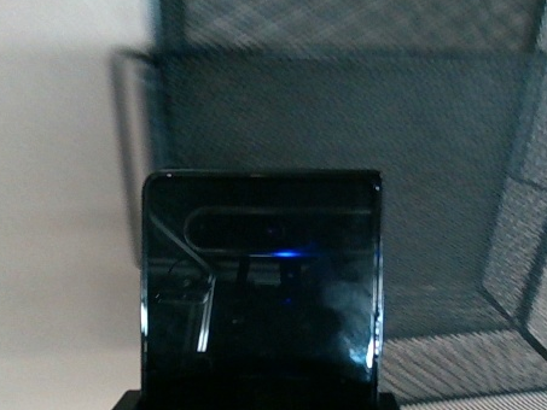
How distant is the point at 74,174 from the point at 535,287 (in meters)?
0.327

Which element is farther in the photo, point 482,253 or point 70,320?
point 482,253

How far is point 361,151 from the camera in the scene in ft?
1.108

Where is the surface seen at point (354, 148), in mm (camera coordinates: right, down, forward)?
(58, -40, 336)

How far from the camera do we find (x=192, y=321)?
0.132 meters

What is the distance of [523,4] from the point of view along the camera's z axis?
0.317m

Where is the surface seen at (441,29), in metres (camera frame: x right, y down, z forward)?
(0.113, -0.117, 0.316)

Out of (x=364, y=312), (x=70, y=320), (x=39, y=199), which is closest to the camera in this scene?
(x=364, y=312)

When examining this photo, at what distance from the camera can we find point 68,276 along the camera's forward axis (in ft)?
1.114

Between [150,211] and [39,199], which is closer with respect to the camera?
[150,211]

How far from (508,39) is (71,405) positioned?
0.437m

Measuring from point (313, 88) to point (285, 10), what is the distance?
0.167ft

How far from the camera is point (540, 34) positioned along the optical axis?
1.057 ft

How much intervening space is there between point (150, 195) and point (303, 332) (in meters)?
0.058

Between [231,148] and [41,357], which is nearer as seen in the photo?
[231,148]

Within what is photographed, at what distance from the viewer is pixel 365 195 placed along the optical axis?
132 millimetres

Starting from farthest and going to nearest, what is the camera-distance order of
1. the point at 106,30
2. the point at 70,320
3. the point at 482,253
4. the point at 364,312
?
the point at 482,253 > the point at 70,320 > the point at 106,30 > the point at 364,312

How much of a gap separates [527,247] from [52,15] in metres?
0.349

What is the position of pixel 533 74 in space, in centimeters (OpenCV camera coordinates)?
(18.6, -9.4, 33.2)

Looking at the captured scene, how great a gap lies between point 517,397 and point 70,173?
0.316 m

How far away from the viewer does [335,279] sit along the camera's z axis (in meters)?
0.131

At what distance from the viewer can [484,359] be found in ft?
1.002

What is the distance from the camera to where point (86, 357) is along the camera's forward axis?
36.5 centimetres
